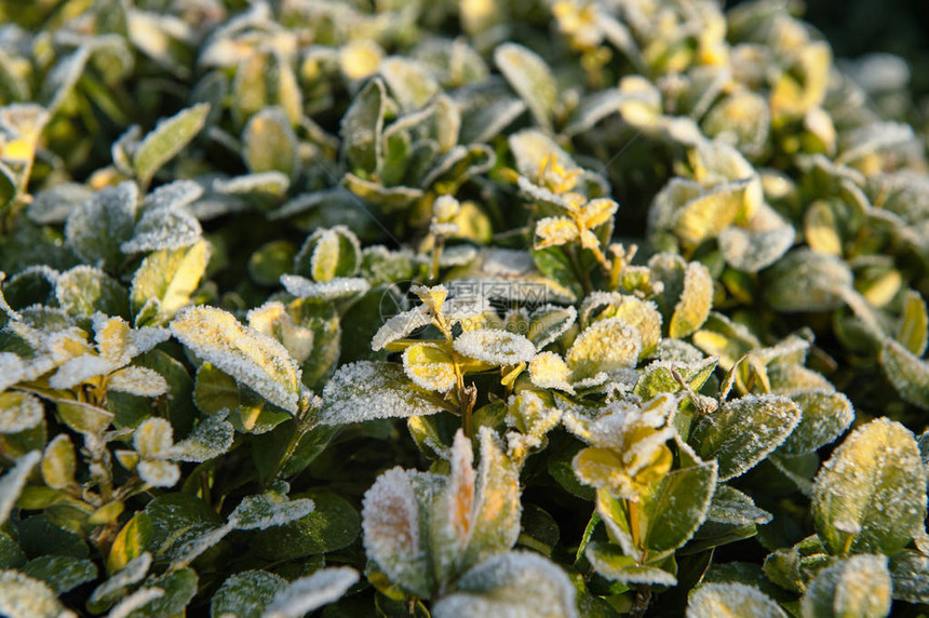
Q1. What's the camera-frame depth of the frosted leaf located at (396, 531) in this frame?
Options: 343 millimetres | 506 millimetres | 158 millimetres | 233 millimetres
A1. 158 millimetres

